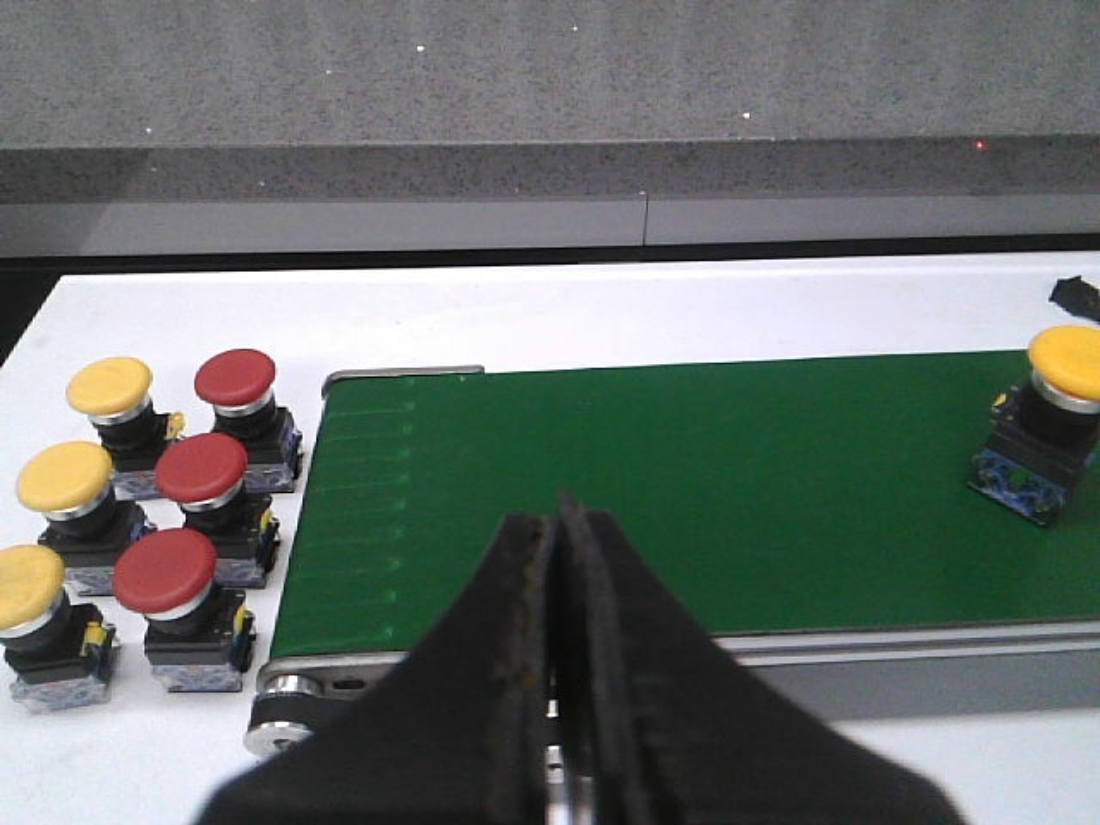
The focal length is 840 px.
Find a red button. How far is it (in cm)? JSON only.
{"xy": [165, 568], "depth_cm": 33.1}
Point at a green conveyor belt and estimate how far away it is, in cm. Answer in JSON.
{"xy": [793, 494], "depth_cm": 35.9}
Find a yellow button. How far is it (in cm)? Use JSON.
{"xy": [112, 385], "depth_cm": 41.0}
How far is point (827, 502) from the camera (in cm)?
35.5
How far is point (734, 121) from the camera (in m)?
0.55
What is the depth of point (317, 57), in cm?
63.5
